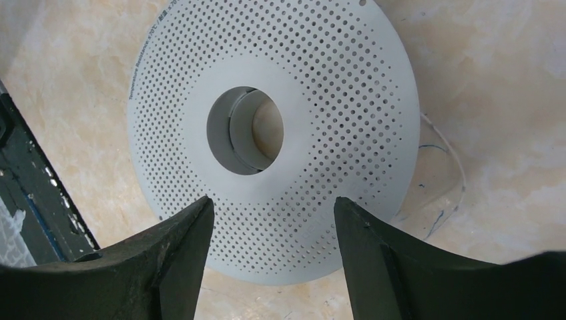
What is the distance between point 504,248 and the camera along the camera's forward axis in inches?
7.46

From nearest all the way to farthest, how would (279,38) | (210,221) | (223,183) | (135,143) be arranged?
1. (210,221)
2. (279,38)
3. (223,183)
4. (135,143)

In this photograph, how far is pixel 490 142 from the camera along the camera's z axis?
0.605ft

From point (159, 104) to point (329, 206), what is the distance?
13.5 cm

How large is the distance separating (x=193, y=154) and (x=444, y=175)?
17.2 centimetres

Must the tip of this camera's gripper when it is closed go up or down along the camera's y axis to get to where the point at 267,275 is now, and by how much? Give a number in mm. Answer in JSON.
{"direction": "down", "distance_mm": 52}

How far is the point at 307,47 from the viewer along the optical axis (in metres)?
0.155

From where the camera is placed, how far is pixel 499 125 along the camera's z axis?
7.14 inches

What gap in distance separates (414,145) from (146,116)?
0.579 feet

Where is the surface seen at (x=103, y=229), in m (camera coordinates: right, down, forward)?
(-0.217, 0.081, 0.344)

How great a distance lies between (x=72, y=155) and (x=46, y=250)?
14.6cm

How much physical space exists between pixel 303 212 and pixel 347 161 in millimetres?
40

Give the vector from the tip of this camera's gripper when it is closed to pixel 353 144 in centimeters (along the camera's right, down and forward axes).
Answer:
(4.1, -3.0, 0.4)

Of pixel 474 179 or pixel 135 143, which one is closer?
pixel 474 179

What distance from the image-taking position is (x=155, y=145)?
0.206 metres

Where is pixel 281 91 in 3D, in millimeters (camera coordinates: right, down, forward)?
(-1, -40, 164)

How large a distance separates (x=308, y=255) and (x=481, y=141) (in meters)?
0.135

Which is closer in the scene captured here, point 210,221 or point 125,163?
point 210,221

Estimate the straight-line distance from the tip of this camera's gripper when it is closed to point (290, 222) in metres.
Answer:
0.029

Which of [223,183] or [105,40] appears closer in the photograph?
[223,183]

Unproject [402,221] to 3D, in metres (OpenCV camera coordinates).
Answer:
(0.088, 0.044, 0.212)

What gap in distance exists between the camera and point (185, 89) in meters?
0.189

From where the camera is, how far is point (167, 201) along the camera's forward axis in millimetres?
209

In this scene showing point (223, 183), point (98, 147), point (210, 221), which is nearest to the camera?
point (210, 221)

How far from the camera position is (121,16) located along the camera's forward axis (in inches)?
11.42

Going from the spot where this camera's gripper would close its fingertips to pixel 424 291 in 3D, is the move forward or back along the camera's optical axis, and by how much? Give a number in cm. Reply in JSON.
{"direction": "back", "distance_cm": 9.0}

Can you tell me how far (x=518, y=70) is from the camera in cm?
17.4
